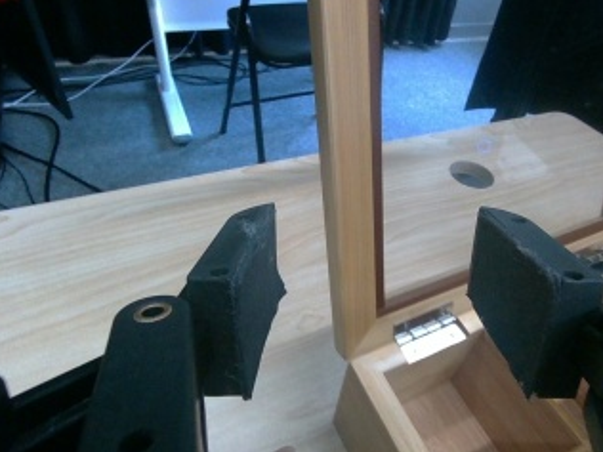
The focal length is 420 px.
What is the Euclidean distance between the surface at (x=100, y=140) and the metal hinge seen at (x=424, y=330)? Measure in cm.
150.7 cm.
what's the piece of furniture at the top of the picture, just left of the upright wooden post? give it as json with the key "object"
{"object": "black chair"}
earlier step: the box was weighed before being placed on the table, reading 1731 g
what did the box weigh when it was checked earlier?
1731 g
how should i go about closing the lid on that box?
hold the lid by its wooden frame and lower it slowly so it doesn't slam.
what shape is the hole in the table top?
round
am i right that the surface at (x=111, y=180) is further from camera than the metal hinge seen at (x=424, y=330)
Yep.
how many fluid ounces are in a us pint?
there are 16 us fluid ounces in a us pint.
